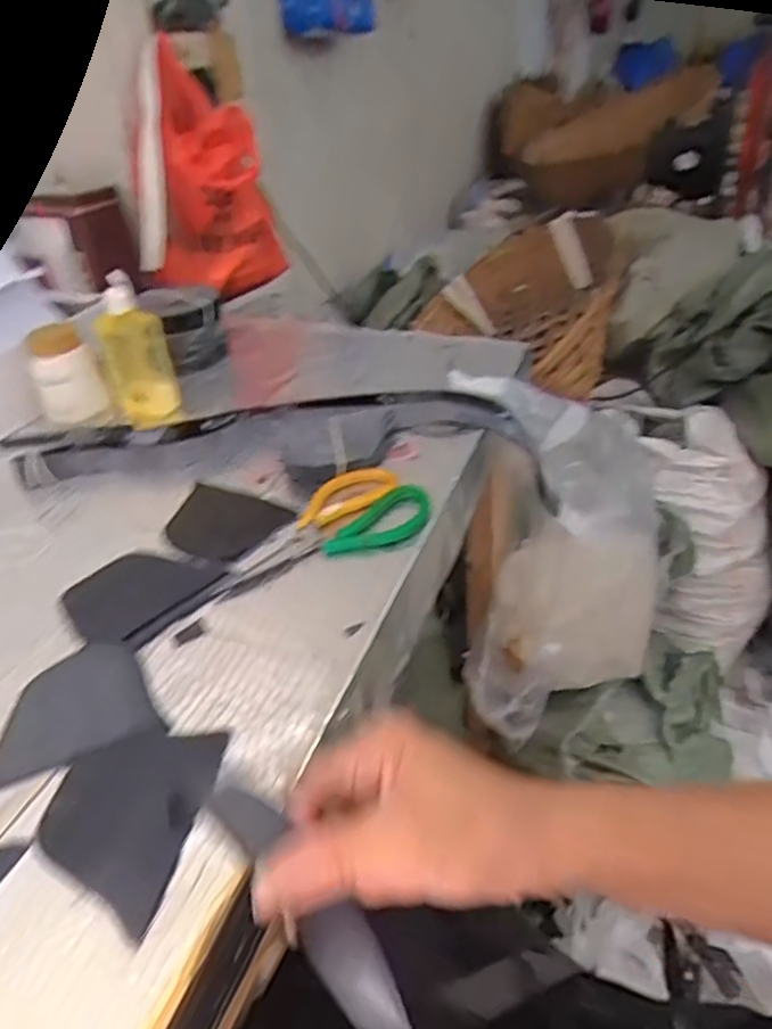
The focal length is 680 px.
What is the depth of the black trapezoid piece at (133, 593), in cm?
53.5
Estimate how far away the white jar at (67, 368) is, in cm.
73.2
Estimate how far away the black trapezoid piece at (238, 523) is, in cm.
59.5
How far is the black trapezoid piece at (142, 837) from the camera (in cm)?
38.6
